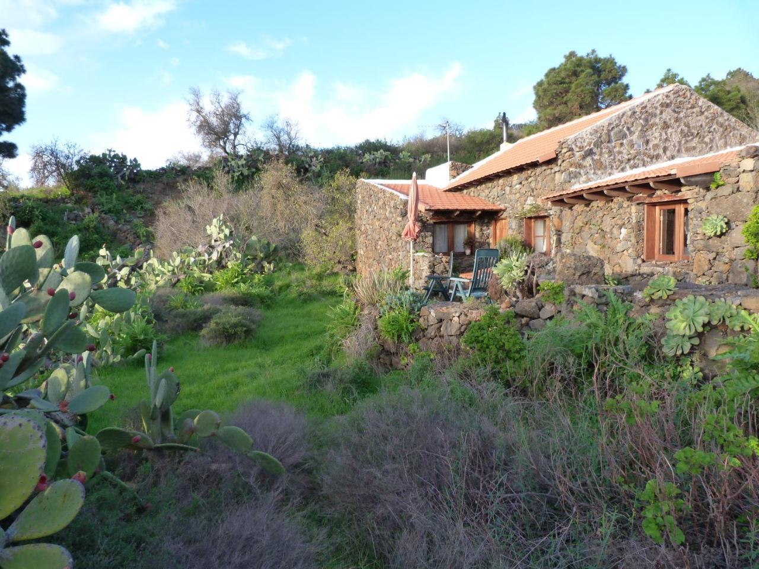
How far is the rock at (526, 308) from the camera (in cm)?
627.7
